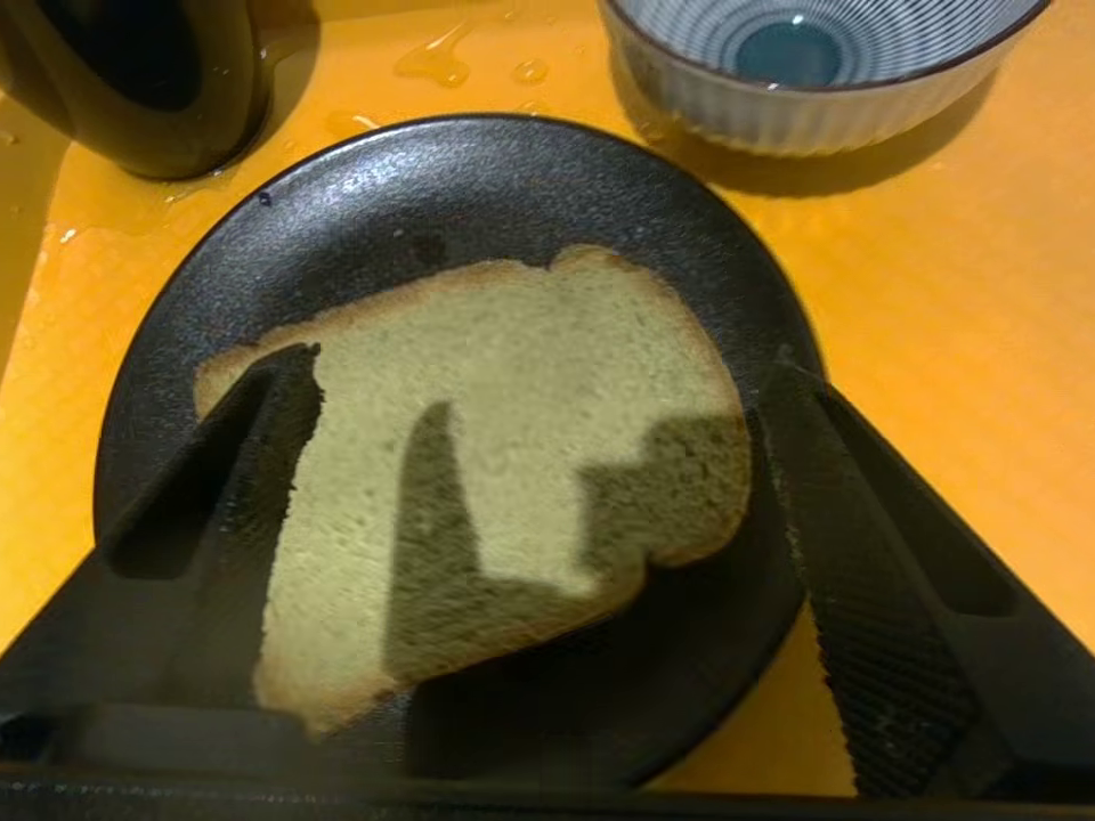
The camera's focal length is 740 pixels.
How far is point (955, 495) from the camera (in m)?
0.180
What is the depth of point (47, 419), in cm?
23.8
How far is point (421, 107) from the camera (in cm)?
24.8
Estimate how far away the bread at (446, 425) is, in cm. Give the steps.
Real size ≈ 9.7 cm
Edge pixels: (390, 290), (537, 642)
Apparent size = √((537 - 390)² + (642 - 290)²) = 381 px
Distance = focal length · real size / apparent size = 740 · 9.7 / 381 = 18.8 cm
